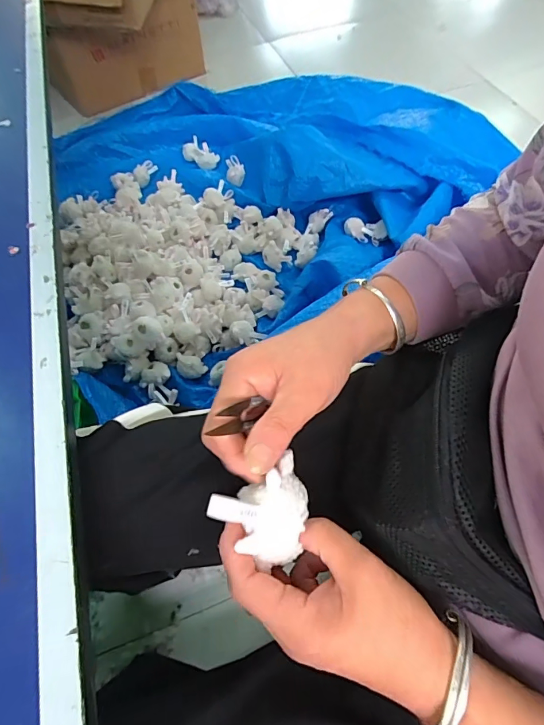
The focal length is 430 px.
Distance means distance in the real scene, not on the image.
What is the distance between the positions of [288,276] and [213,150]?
0.52 m

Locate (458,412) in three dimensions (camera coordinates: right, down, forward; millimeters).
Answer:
(115, 31, 266)

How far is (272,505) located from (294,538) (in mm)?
25

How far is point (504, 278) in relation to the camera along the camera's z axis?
0.35 m

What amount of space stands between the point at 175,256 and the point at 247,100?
67.2 centimetres

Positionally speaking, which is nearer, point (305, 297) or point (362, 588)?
point (362, 588)

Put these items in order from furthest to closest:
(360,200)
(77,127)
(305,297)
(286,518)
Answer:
(77,127) > (360,200) > (305,297) > (286,518)

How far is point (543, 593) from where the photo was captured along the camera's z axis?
0.773 feet

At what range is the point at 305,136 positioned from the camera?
1060 mm

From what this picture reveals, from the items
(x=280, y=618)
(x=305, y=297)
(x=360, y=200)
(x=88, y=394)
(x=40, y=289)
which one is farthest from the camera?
(x=360, y=200)

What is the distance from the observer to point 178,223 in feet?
3.39

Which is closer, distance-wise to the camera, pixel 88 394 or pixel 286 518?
pixel 286 518

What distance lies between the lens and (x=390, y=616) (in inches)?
9.23

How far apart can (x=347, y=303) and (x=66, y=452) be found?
21.1 centimetres

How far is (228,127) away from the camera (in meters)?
1.25

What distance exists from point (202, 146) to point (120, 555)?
122.7cm

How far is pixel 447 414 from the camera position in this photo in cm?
26.7

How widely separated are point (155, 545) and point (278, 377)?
6.34 inches

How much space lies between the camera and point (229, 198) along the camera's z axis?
1.10 m

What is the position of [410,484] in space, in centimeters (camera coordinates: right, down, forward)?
(8.7, 7.7, 26.9)

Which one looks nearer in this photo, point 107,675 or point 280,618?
point 280,618

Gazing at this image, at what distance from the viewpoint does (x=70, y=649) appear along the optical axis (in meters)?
0.21

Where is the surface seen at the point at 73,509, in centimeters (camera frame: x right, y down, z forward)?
(-11.7, 8.6, 25.2)
